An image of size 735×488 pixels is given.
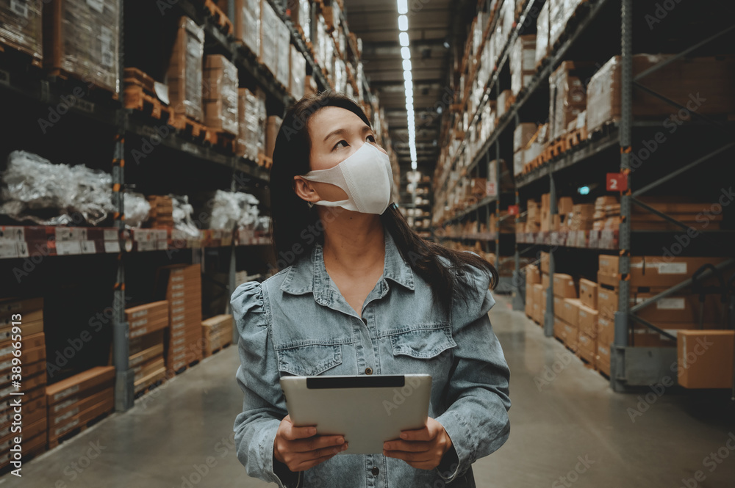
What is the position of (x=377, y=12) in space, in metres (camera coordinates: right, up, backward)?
(0.25, 5.97, -11.44)

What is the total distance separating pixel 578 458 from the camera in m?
2.41

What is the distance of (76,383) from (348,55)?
9.80 metres

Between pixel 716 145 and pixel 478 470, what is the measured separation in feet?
12.2

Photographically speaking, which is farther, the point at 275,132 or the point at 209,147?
the point at 275,132

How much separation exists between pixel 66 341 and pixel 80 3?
210 centimetres

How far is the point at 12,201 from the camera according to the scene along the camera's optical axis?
92.0 inches

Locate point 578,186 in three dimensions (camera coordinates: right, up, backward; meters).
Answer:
(3.03, 0.83, -6.41)

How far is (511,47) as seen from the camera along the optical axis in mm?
6473

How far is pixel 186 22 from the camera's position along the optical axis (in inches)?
143

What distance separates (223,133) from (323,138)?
11.0 ft

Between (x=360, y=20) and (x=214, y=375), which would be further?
(x=360, y=20)

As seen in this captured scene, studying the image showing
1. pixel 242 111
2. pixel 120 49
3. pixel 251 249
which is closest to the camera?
pixel 120 49

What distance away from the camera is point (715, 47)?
157 inches

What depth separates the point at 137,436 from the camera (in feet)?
8.72

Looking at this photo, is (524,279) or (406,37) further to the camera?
(406,37)

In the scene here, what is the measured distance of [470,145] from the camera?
10750 millimetres

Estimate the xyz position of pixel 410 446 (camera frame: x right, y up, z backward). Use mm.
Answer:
(87, -412, -904)

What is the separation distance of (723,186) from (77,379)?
5.20 m

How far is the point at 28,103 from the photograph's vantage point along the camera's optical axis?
280 cm

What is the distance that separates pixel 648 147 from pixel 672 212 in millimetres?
750

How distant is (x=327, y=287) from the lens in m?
1.12

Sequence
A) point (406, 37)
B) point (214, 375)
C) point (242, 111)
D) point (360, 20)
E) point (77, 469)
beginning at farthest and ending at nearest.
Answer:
point (360, 20), point (406, 37), point (242, 111), point (214, 375), point (77, 469)
